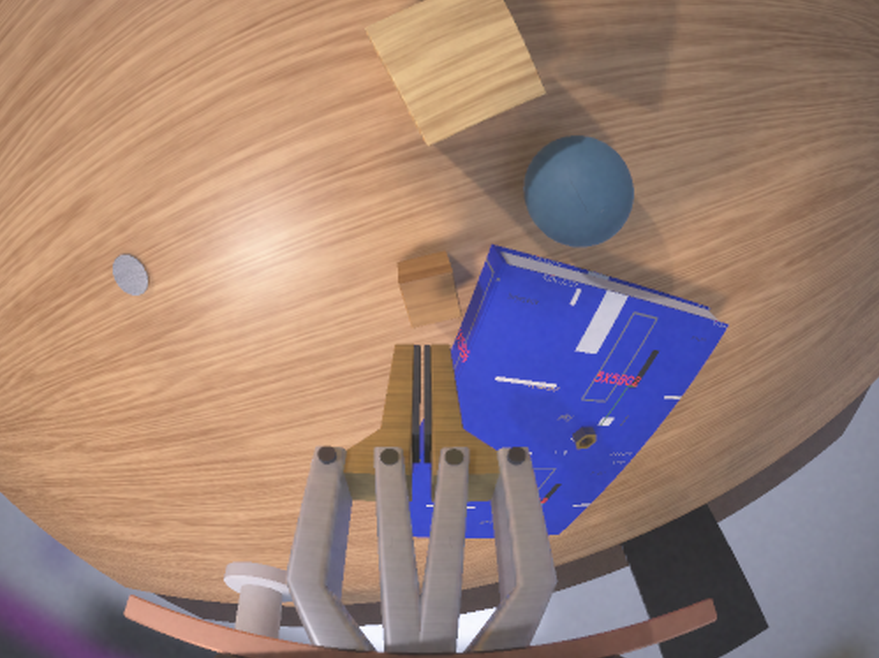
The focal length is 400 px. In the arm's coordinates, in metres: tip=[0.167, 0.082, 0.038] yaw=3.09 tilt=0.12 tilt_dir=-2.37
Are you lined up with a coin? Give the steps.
Coin: pixel (131, 275)
Where the gripper would land: (415, 308)
Gap right in the image ~ -0.141 m
Gap up in the image ~ 0.012 m
Image right, in the arm's axes = (cos(yaw), sin(yaw)) = (cos(3.09), sin(3.09)) = (-0.999, 0.052)
Image up, in the arm's axes = (-sin(yaw), cos(yaw)) = (-0.052, -0.999)
Move = gap right * image right + gap up * image up = -0.141 * (-0.999, 0.052) + 0.012 * (-0.052, -0.999) = (0.140, -0.019) m
Goal = tip + move = (0.167, 0.082) + (0.140, -0.019) = (0.307, 0.063) m
Length of the move = sqrt(0.140**2 + (-0.019)**2) = 0.141 m
Lined up (within 0.02 m)? 0.141 >= 0.02, so no
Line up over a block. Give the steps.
Block: pixel (428, 289)
Where the gripper would land: (415, 308)
Gap right in the image ~ 0.005 m
Gap up in the image ~ 0.008 m
Image right, in the arm's axes = (cos(yaw), sin(yaw)) = (cos(3.09), sin(3.09)) = (-0.999, 0.052)
Image up, in the arm's axes = (-sin(yaw), cos(yaw)) = (-0.052, -0.999)
Move = gap right * image right + gap up * image up = 0.005 * (-0.999, 0.052) + 0.008 * (-0.052, -0.999) = (-0.005, -0.008) m
Goal = tip + move = (0.167, 0.082) + (-0.005, -0.008) = (0.162, 0.074) m
Length of the move = sqrt((-0.005)**2 + (-0.008)**2) = 0.009 m
Lined up before the move (within 0.02 m)? 0.009 < 0.02, so yes
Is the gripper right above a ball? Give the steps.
Ball: pixel (578, 190)
Where the gripper would land: (415, 308)
Gap right in the image ~ 0.051 m
Gap up in the image ~ 0.054 m
Image right, in the arm's axes = (cos(yaw), sin(yaw)) = (cos(3.09), sin(3.09)) = (-0.999, 0.052)
Image up, in the arm's axes = (-sin(yaw), cos(yaw)) = (-0.052, -0.999)
Move = gap right * image right + gap up * image up = 0.051 * (-0.999, 0.052) + 0.054 * (-0.052, -0.999) = (-0.054, -0.051) m
Goal = tip + move = (0.167, 0.082) + (-0.054, -0.051) = (0.113, 0.031) m
Length of the move = sqrt((-0.054)**2 + (-0.051)**2) = 0.074 m
Lined up (within 0.02 m)? 0.074 >= 0.02, so no
